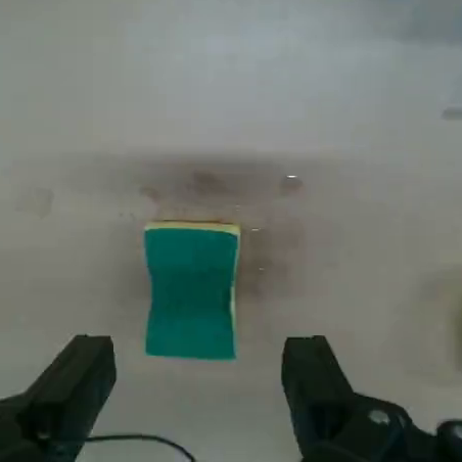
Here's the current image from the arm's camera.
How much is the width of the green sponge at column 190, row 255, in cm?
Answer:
6.0 cm
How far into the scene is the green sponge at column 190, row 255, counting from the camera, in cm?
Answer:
28.4 cm
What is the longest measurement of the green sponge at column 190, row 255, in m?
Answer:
0.101 m
